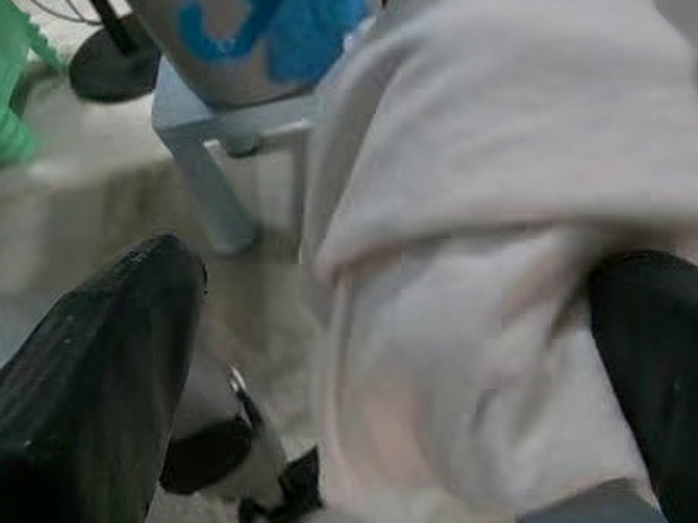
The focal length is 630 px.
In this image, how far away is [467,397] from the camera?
0.097 meters

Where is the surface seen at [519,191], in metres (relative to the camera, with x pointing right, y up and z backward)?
(0.026, 0.011, -0.098)

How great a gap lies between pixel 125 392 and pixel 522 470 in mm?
56

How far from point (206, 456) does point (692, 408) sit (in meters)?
0.489

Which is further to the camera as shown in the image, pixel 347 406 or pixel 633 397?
pixel 347 406

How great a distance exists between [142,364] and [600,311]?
63 millimetres

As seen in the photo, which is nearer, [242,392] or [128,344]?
[128,344]

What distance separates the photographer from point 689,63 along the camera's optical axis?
10.4cm

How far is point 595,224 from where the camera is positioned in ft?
0.306

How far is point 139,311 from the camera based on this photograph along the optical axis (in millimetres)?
77

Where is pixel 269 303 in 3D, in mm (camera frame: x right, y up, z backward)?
(-124, -65, -983)

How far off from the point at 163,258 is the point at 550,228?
5.7 cm

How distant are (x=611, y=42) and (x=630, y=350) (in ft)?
0.182

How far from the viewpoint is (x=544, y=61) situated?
0.370ft

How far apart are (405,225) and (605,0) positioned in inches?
2.25

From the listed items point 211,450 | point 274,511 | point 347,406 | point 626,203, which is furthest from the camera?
point 274,511

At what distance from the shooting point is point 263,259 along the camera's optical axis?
1.030 metres

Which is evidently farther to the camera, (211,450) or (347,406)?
(211,450)

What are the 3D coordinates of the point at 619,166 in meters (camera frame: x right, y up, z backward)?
(0.041, 0.014, -0.096)

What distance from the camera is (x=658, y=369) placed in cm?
7.9

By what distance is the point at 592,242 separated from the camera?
9.3 cm

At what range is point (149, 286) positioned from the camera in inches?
3.22

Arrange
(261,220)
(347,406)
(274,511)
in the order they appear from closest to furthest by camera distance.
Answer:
1. (347,406)
2. (274,511)
3. (261,220)
